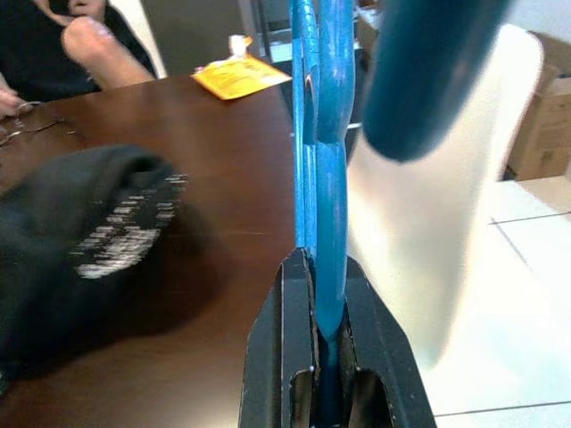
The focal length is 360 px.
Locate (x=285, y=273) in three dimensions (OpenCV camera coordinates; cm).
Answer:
(0.1, 1.5, 8.2)

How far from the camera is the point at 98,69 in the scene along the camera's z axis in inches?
27.84

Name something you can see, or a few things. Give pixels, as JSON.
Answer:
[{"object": "hanger", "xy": [329, 179]}]

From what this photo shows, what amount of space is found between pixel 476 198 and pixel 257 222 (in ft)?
0.718

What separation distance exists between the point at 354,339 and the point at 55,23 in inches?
45.45

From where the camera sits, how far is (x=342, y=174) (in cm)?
6.6

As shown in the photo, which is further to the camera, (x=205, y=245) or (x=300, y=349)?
(x=205, y=245)

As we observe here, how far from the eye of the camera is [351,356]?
0.065 meters

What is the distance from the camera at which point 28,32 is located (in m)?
0.894

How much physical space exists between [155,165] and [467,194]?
302 millimetres

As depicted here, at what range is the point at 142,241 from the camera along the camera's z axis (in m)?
0.212

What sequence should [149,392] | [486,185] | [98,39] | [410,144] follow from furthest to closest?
1. [98,39]
2. [486,185]
3. [149,392]
4. [410,144]

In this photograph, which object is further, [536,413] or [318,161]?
[536,413]

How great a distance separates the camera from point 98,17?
0.858m

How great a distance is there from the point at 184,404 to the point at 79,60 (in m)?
0.727

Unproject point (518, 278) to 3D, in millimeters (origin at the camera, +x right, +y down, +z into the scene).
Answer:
(656, 201, 995)

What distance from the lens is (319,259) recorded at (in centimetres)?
6.7

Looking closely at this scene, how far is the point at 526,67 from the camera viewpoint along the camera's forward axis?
0.312 metres
